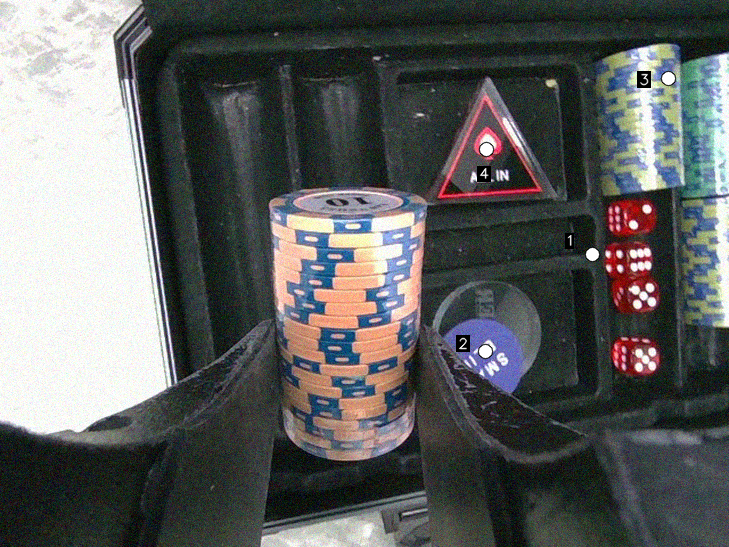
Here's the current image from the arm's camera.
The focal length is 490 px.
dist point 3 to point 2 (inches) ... 6.1
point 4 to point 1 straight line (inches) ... 3.0
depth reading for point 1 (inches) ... 9.8
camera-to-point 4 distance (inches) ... 9.7
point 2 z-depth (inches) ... 9.7
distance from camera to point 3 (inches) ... 8.9
